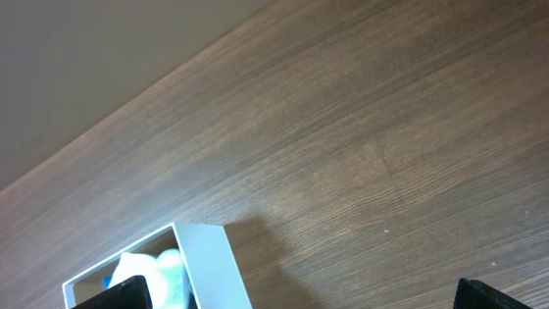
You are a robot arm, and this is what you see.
- depth at the box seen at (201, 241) (inches): 15.4
- gripper lateral delta to the box (inches; use signs: + is right): -5.4
